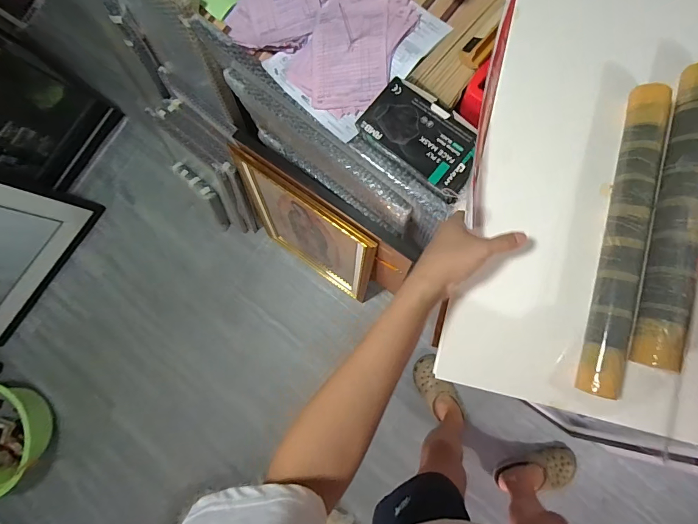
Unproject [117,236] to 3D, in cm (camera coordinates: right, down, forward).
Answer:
(-95.4, -10.8, 159.1)

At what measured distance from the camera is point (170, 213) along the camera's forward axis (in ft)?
4.96

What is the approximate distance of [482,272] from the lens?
0.47 meters

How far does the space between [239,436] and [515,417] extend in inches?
36.59

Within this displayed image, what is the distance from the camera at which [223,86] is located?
863 mm

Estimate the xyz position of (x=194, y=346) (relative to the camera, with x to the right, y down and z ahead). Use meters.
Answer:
(-0.591, 0.320, 1.493)

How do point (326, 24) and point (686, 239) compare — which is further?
point (326, 24)

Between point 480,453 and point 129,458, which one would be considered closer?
point 480,453

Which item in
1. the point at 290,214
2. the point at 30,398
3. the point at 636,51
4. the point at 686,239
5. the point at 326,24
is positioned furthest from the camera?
the point at 30,398

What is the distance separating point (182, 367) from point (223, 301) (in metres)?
0.30

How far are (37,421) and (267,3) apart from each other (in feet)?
5.36

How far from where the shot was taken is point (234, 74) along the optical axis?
0.78m

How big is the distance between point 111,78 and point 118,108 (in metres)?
0.19

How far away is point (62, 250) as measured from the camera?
1.56 m

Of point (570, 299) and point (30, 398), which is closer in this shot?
point (570, 299)

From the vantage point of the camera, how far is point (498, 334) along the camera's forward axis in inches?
18.35

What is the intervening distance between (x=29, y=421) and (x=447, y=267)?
5.574ft

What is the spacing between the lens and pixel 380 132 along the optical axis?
1.891 ft

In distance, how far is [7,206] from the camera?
1.36 metres

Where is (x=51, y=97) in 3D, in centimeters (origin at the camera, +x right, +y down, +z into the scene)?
(-113.4, -63.2, 144.8)

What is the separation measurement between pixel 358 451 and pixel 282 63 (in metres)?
0.62

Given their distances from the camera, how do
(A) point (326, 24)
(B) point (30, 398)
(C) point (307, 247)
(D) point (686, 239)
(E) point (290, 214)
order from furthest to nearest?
(B) point (30, 398), (C) point (307, 247), (E) point (290, 214), (A) point (326, 24), (D) point (686, 239)

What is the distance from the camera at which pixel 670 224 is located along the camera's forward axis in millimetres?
435
